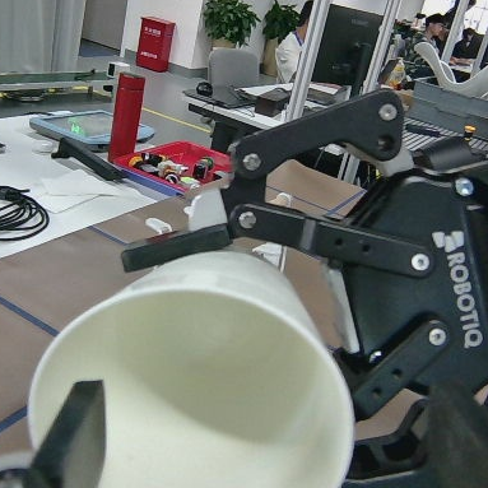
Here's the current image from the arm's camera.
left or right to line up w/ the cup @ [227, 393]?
Left
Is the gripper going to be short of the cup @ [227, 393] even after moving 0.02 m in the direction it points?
Yes
